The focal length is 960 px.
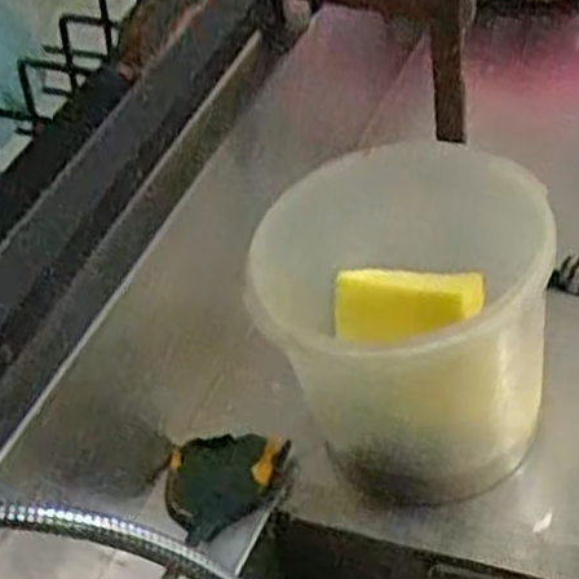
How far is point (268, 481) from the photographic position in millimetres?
767

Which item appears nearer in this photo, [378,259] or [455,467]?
[455,467]

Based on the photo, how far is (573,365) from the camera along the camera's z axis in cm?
78.1

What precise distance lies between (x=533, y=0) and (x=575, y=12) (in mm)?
58

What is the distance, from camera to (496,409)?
0.662 m

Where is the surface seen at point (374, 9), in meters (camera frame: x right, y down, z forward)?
(0.082, -0.259, 0.949)

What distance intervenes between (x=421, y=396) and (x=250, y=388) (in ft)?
0.812

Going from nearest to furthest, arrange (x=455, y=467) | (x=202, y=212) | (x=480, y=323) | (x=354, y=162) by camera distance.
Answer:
(x=480, y=323), (x=455, y=467), (x=354, y=162), (x=202, y=212)

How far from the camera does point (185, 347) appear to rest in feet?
2.713

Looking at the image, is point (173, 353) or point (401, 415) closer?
point (401, 415)

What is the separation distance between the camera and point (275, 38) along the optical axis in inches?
39.63

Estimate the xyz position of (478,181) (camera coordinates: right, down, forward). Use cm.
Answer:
(14.5, -8.2, 74.3)

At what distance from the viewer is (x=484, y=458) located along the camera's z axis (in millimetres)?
685

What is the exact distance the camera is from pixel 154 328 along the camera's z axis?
0.820 m

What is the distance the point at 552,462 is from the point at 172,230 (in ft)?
1.184

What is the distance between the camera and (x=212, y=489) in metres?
0.762

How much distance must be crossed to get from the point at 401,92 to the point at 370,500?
0.473m

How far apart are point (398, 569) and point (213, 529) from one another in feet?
0.482

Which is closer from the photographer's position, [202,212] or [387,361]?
[387,361]

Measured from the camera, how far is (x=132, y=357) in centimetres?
80.8

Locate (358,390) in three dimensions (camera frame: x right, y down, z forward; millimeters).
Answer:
(45, 67, 636)

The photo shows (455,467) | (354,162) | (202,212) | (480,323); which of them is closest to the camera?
(480,323)

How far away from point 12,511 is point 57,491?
0.320 meters
